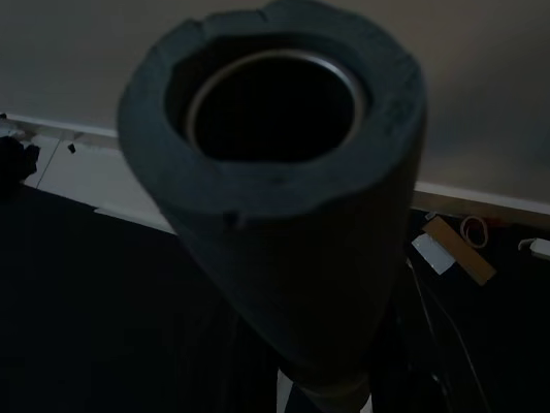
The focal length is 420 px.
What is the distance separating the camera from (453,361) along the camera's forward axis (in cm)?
6.4

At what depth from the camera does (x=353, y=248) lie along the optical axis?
0.056 meters

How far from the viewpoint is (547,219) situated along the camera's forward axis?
0.594 metres

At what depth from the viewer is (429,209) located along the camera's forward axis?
2.251 feet

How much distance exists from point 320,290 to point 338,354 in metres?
0.014

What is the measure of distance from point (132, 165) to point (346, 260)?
3.0 cm

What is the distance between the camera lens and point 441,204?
2.184 ft

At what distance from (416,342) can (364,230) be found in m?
0.023

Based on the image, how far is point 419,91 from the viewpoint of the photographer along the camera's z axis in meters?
0.052

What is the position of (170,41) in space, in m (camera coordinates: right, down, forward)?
(-0.015, -0.024, 0.061)

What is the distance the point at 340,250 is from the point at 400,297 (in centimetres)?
2.2

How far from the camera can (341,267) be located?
0.190ft

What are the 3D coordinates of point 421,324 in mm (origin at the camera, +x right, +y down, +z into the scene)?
(23, 19, 66)

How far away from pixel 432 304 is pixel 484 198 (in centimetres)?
61.8

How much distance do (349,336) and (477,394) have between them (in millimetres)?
21

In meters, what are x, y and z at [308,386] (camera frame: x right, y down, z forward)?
(0.006, 0.034, 0.079)

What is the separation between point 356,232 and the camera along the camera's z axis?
0.175 ft

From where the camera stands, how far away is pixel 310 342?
0.209 feet
